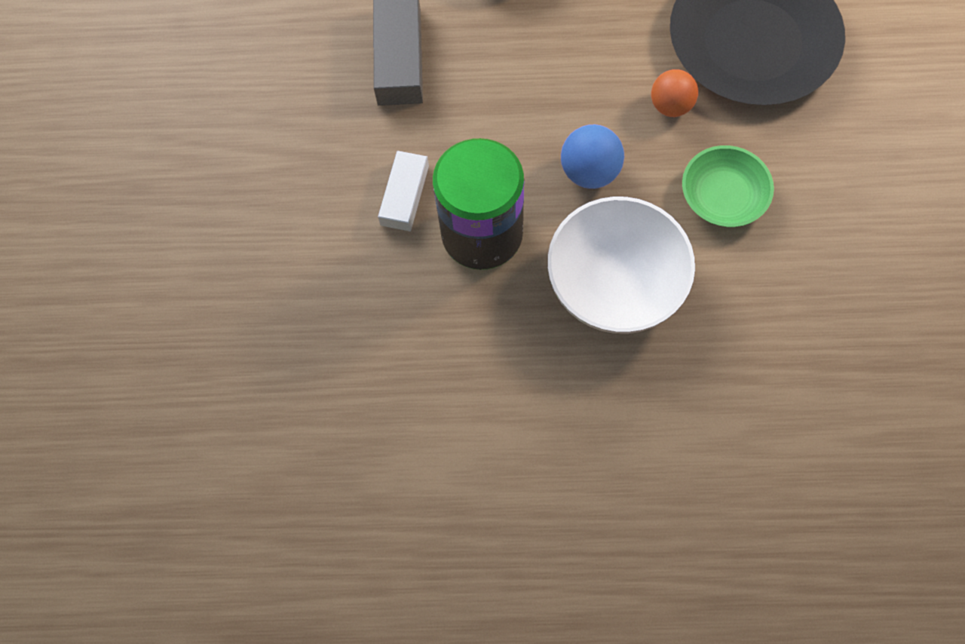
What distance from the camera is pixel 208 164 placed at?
3.079ft

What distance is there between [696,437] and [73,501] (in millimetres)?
524

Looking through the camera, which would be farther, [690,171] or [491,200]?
[690,171]

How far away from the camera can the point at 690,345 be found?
34.00 inches

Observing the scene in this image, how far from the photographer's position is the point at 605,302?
87.5cm

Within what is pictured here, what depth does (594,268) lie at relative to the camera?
0.887 m

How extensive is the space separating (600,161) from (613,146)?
0.059 ft

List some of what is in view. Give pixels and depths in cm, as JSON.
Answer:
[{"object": "box", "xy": [397, 52], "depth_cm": 93.8}, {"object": "block", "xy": [403, 191], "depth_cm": 90.1}]

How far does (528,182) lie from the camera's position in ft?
3.025

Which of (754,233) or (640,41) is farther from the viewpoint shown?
(640,41)

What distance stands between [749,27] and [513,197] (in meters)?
0.344

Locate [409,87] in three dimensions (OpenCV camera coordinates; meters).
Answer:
(-0.068, -0.218, 0.928)

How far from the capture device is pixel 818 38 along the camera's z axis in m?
0.953

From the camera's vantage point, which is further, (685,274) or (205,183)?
(205,183)

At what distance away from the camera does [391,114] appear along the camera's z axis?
3.120 ft

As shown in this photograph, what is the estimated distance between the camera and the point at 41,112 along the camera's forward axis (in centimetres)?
96.3

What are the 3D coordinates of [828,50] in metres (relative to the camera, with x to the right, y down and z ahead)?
(0.327, -0.256, 0.943)

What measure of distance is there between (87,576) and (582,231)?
506 mm
